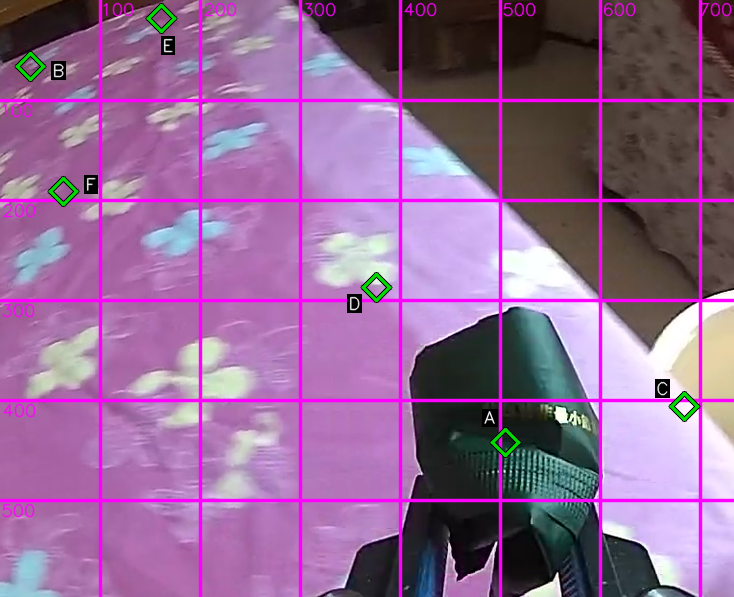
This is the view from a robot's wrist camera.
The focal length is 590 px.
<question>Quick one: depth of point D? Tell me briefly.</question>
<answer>In camera coordinates, point D has a depth of 26.5 cm.</answer>
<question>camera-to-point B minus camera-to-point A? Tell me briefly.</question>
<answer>The additional distance from the camera to point B, beyond point A, is 44.2 cm.</answer>
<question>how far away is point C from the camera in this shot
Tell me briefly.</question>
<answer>The depth of point C is 21.0 cm.</answer>
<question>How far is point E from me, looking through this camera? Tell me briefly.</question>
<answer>Point E lies at roughly 57.6 cm from the camera.</answer>
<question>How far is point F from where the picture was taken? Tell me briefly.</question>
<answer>The range from the camera to point F is 34.7 cm.</answer>
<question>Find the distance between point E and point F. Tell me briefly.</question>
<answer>The direct distance between point E and point F works out to 33.1 cm.</answer>
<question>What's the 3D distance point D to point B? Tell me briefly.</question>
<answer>The 3D distance between point D and point B comes to 53.5 cm.</answer>
